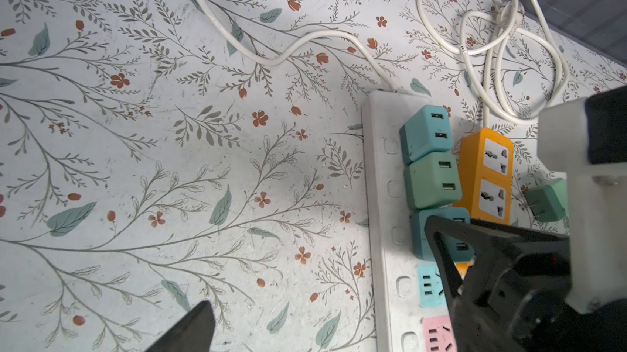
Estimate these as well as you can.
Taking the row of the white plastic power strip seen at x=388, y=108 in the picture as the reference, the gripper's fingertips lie below it.
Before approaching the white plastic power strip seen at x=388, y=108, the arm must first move 60 millimeters to the right and 24 millimeters up.
